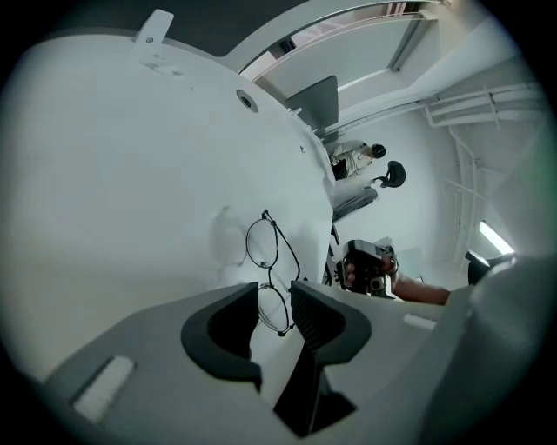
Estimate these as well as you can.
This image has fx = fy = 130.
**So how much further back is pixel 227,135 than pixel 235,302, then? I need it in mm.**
82 mm

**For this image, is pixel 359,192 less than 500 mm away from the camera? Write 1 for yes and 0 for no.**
0

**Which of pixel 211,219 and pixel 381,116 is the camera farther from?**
Pixel 381,116

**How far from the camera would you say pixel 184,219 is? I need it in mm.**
95 mm

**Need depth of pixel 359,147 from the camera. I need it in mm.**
1344 mm

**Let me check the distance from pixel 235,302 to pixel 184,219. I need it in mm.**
76 mm

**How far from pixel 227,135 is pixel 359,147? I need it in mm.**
1773 mm

